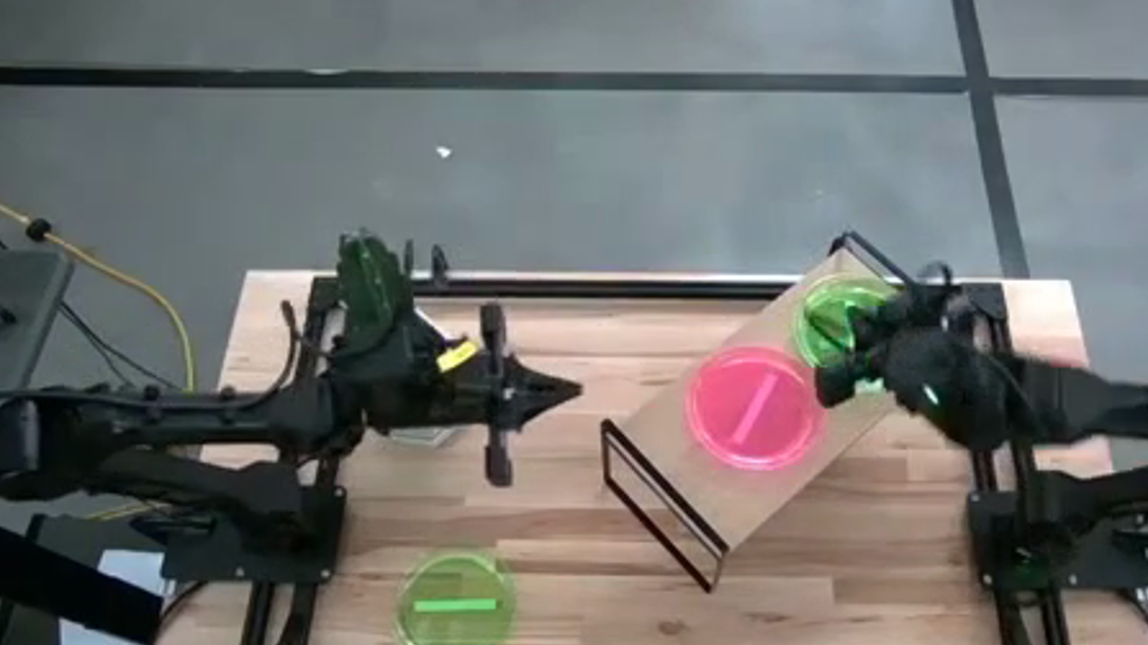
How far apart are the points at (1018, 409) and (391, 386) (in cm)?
55.5
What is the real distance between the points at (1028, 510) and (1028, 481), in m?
0.034
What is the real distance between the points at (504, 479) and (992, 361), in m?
0.461
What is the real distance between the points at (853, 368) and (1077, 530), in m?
0.332
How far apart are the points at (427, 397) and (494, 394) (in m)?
0.064
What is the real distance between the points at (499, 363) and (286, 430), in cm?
21.0
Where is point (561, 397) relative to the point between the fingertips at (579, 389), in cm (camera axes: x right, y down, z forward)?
-1.7, 0.8, -1.1
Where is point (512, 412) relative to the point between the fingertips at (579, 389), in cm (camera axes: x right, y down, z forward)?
-6.2, 2.4, -3.7
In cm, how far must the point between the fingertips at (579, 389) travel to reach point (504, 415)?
8.1
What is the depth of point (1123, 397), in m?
0.700
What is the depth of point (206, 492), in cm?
84.1
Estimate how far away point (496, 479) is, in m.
0.782
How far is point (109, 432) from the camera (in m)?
0.684
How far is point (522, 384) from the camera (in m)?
0.819
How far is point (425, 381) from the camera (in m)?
0.804
